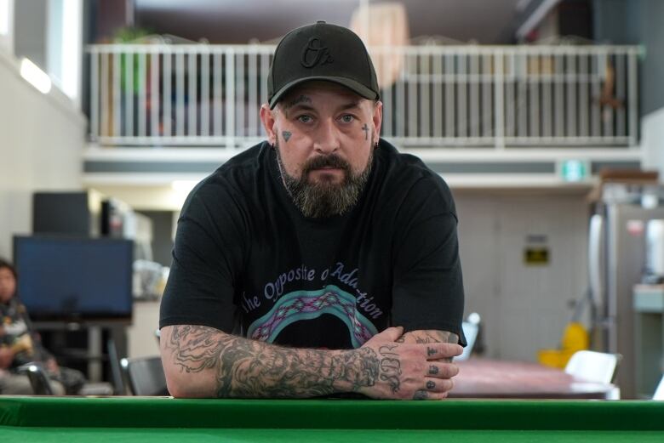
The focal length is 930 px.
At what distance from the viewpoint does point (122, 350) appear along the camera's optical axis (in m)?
7.20

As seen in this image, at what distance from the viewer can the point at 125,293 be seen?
6.79 metres

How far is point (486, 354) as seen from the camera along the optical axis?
12406 mm

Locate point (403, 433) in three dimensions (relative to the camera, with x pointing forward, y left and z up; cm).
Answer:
(166, -13, -38)

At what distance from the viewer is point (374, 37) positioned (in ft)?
39.7

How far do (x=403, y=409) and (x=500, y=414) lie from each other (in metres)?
0.18

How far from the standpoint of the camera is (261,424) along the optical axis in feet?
5.61

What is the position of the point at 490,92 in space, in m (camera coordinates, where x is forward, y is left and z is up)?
(12.59, -2.14, 1.74)

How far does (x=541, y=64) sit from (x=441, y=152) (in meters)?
2.62

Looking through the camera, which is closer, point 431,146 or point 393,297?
point 393,297

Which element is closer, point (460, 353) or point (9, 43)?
point (460, 353)

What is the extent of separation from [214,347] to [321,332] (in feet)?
1.00

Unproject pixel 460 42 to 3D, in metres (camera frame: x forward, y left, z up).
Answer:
(15.77, -2.16, 3.02)

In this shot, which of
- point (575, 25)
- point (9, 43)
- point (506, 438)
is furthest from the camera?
point (575, 25)

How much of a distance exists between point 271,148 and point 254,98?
30.1 ft

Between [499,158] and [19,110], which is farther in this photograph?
[499,158]

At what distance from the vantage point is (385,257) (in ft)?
7.09

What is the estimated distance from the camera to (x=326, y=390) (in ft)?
6.38

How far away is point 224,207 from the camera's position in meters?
2.13

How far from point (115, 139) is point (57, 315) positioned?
13.7 feet

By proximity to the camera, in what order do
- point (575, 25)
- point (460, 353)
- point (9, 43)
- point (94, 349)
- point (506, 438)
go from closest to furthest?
point (506, 438) → point (460, 353) → point (9, 43) → point (94, 349) → point (575, 25)

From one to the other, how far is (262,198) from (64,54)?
8566mm

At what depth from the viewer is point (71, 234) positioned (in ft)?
25.8
